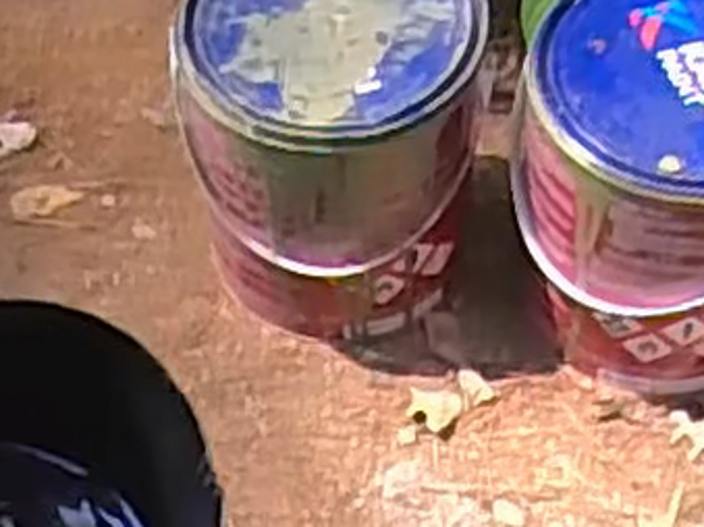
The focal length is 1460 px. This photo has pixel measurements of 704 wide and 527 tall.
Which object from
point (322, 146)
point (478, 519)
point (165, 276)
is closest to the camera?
point (322, 146)

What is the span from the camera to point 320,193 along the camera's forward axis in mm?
764

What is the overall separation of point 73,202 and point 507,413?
0.323m

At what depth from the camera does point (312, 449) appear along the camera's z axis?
85.7 centimetres

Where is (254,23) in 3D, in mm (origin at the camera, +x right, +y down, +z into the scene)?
(-52, -128, 777)

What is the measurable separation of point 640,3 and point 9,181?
0.440 meters

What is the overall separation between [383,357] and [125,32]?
12.81 inches

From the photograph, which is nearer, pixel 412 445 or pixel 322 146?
pixel 322 146

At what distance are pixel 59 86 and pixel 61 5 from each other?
3.11 inches

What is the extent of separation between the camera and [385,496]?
835 mm

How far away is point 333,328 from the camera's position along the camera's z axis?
2.885 feet

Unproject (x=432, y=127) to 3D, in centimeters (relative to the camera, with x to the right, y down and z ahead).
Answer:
(4.2, -7.1, 76.5)

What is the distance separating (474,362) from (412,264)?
8.6 cm

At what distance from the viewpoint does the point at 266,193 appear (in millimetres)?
773

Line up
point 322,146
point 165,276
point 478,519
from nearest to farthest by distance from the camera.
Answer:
point 322,146 < point 478,519 < point 165,276

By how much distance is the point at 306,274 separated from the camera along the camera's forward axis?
32.42 inches

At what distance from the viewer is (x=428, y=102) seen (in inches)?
29.13

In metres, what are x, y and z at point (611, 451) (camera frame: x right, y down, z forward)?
(0.150, 0.109, 0.843)

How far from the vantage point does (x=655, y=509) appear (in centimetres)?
82.2

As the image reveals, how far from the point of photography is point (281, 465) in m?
0.853

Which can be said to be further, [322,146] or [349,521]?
[349,521]

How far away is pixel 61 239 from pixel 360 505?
27.4cm

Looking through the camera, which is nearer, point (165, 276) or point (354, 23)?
point (354, 23)
